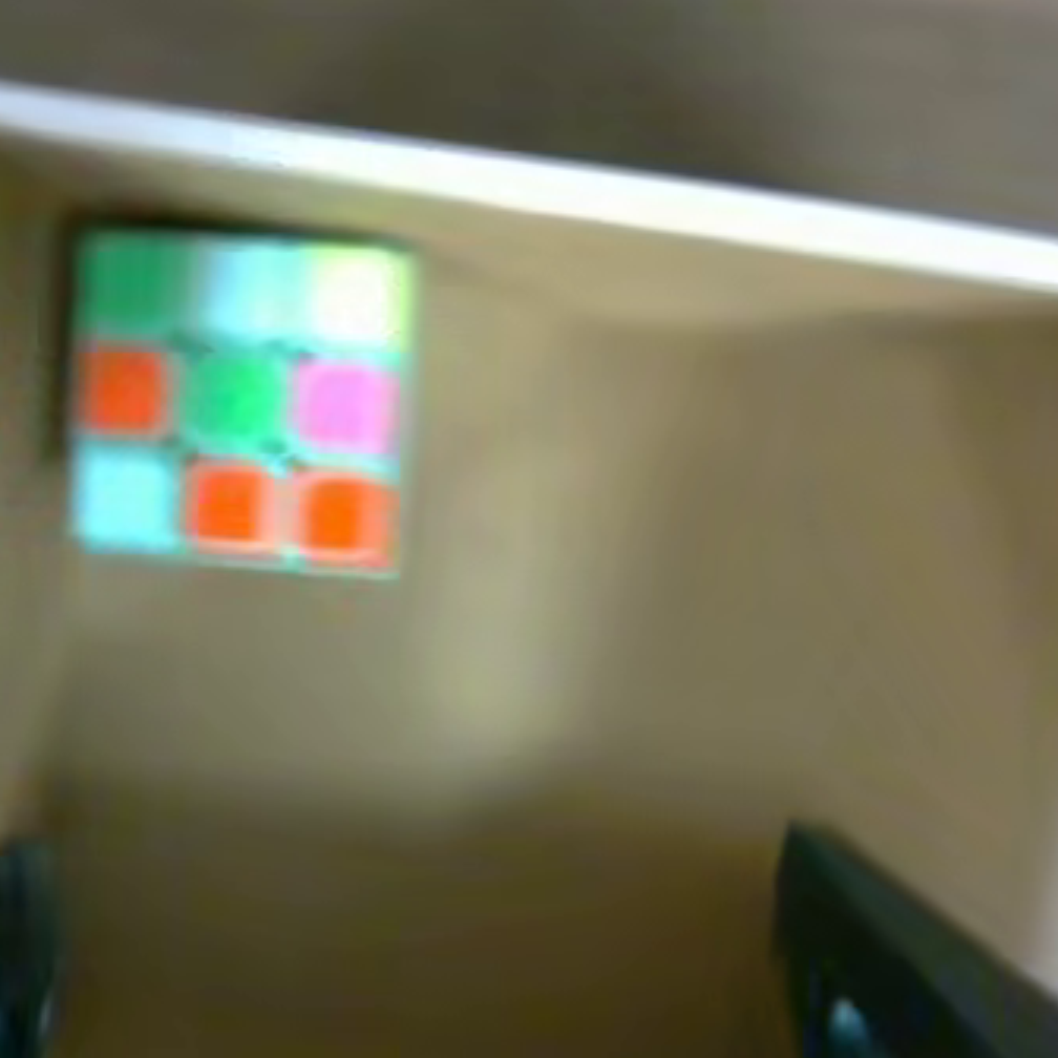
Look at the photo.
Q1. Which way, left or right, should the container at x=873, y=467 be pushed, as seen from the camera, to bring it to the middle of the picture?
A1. left

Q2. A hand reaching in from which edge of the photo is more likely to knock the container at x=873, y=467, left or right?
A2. right

